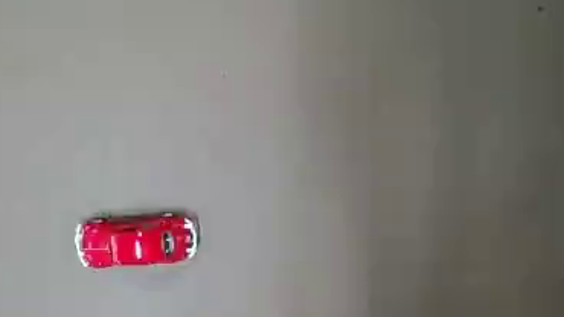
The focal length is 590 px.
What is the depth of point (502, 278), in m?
0.593
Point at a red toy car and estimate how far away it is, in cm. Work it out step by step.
Position in the image: (134, 240)
Edges: (76, 244), (196, 236)
Apparent size = √((196 − 76)² + (244 − 236)²) = 120 px
Real size ≈ 11.7 cm
Depth = focal length × real size / apparent size = 590 × 11.7 / 120 = 57.5 cm
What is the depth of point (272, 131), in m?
0.567
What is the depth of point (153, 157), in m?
0.572
